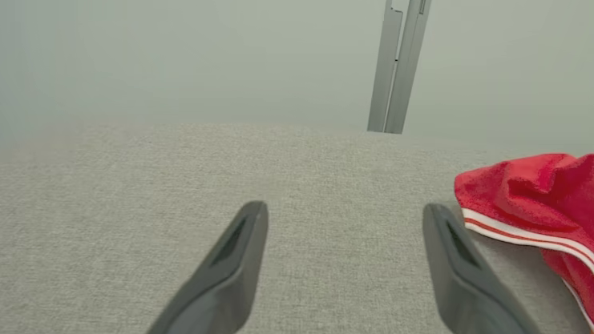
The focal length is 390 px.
Query: Is the point at column 233, row 34 at a shallower depth than the point at column 167, row 197? Answer yes or no.
Result: no
Query: Is the point at column 447, row 36 at a shallower depth than the point at column 167, row 264? Answer yes or no.
Result: no
Query: Is the point at column 519, row 211 at a shallower depth than the point at column 393, row 50? Answer yes or no.
Result: yes
Query: is the point at column 55, row 255 closer than 20 cm to the camera
Answer yes or no.
Result: no
Query: Not the pixel distance, the real one: how far is the point at column 393, row 50 from the point at column 167, row 197?
Result: 53.5 cm
